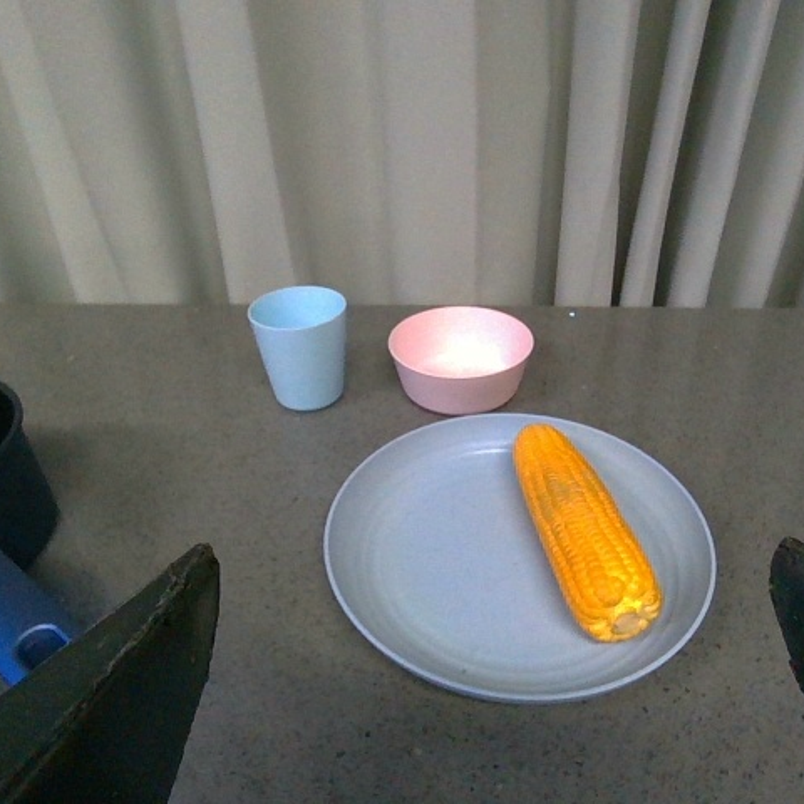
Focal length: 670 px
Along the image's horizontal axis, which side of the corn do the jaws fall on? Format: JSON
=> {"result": "left"}
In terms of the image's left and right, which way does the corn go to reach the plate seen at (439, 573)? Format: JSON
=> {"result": "left"}
